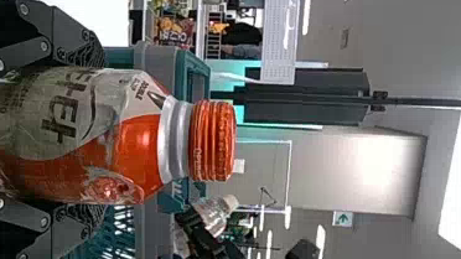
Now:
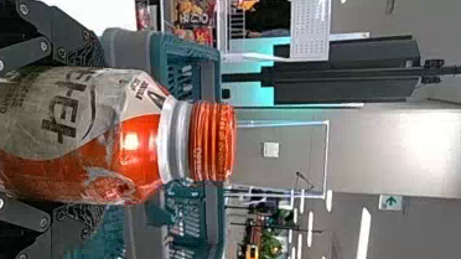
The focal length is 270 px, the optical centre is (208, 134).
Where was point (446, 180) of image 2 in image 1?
[390, 198]
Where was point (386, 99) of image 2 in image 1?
[341, 123]
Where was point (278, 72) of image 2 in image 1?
[249, 92]
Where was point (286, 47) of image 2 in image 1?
[257, 70]
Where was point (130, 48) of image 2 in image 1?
[159, 60]
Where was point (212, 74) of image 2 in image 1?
[202, 88]
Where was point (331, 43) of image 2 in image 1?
[296, 70]
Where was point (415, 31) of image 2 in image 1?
[366, 65]
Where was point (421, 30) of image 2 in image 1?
[370, 65]
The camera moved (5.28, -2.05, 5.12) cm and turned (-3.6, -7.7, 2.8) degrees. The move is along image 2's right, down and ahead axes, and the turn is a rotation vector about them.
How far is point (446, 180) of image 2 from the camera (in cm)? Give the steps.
Same point in image 1: (390, 198)
Lens distortion: small
With the camera's turn undone = (390, 198) rotated by (3.6, 7.7, -2.8) degrees = (448, 176)
Shift in y = 176 − 180 = -4 px, too small to triangulate
Depth ≈ 204.3 cm
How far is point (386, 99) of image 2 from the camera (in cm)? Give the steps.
Same point in image 1: (341, 123)
Lens distortion: small
With the camera's turn undone = (341, 123) rotated by (3.6, 7.7, -2.8) degrees = (389, 96)
Shift in x = 389 − 386 = 3 px, too small to triangulate
Depth ≈ 144.5 cm
